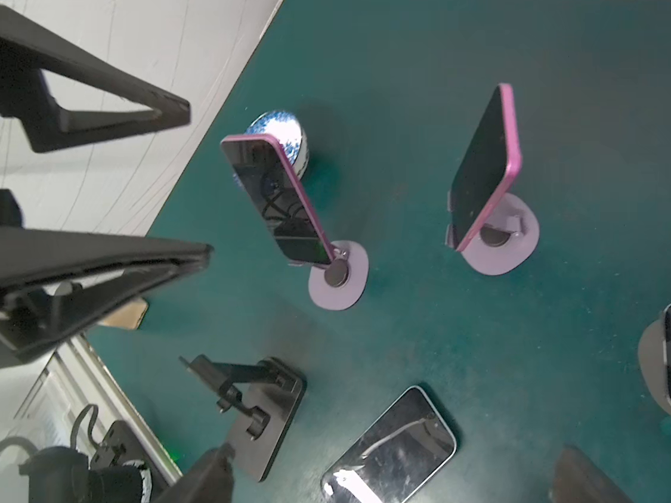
**If you measured from the camera, would the spot at column 37, row 64 or the spot at column 478, row 255 be closer?**
The spot at column 37, row 64.

**If you measured from the camera, would the spot at column 58, row 433 or the spot at column 442, row 162 be closer?**
The spot at column 442, row 162.

**If you measured from the camera, would the spot at column 92, row 435 or the spot at column 336, row 414 be closer?**
The spot at column 336, row 414.

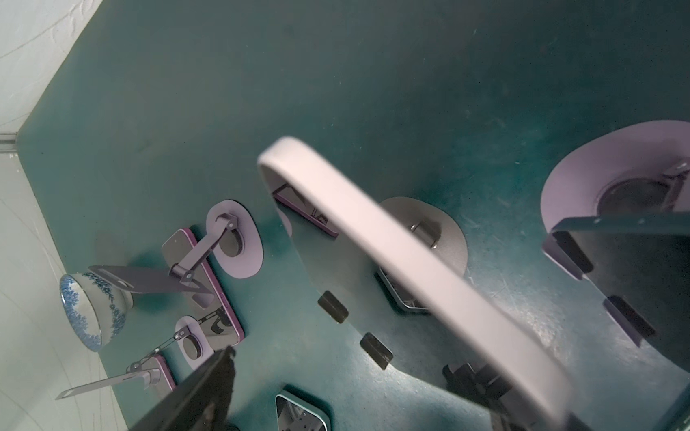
**If you measured from the camera, would the spot at column 111, row 76 or the spot at column 547, row 34 be closer?**
The spot at column 547, row 34.

**If you measured from the camera, would the spot at column 91, row 133 or the spot at column 283, row 14 be closer?**
The spot at column 283, row 14.

